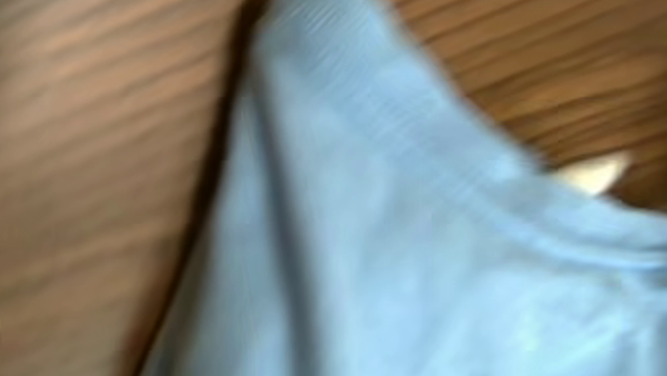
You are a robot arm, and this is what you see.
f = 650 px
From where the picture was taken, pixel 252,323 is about 188 mm away.
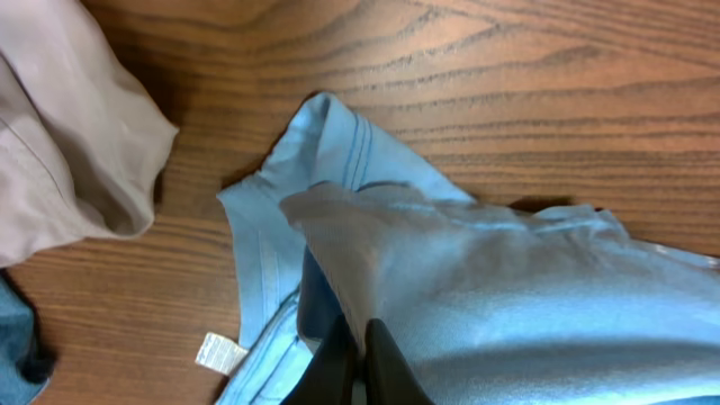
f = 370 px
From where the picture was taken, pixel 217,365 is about 231 mm away.
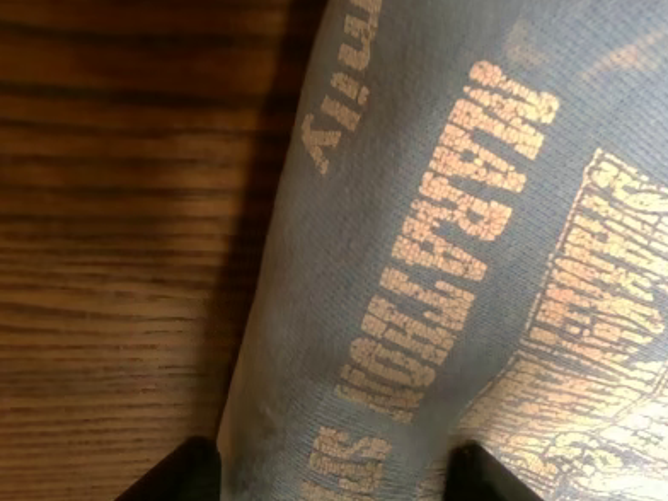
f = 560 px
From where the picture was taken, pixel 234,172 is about 104 mm away.
